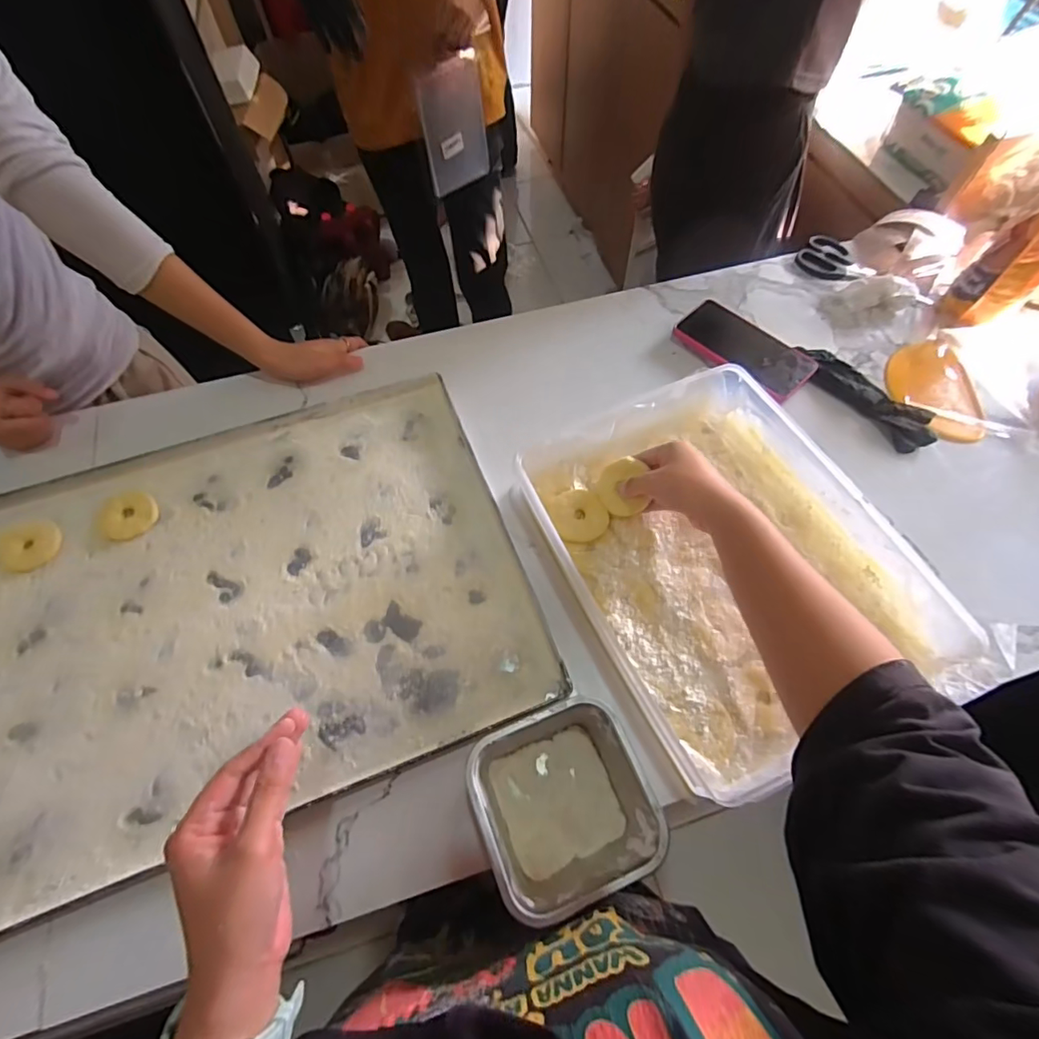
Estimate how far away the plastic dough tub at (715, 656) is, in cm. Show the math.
Endpoints: (586, 425), (782, 787)
Real size ~ 40.1 cm
Size in the image = sqrt((782 - 586)**2 + (787 - 425)**2) = 412 px
Focal length ~ 510 px
Distance = focal length * real size / size in the image = 510 * 40.1 / 412 = 49.6 cm
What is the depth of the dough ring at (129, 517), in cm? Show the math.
Endpoints: (99, 517), (159, 517)
Real size ~ 6.6 cm
Size in the image = 159 - 99 = 60 px
Distance = focal length * real size / size in the image = 510 * 6.6 / 60 = 56.1 cm
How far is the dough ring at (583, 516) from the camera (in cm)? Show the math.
Endpoints: (549, 516), (610, 516)
Real size ~ 6.4 cm
Size in the image = 610 - 549 = 61 px
Distance = focal length * real size / size in the image = 510 * 6.4 / 61 = 53.5 cm
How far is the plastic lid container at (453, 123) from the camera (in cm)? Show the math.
Endpoints: (444, 60), (462, 188)
Real size ~ 25.2 cm
Size in the image = sqrt((462 - 444)**2 + (188 - 60)**2) = 129 px
Distance = focal length * real size / size in the image = 510 * 25.2 / 129 = 99.6 cm
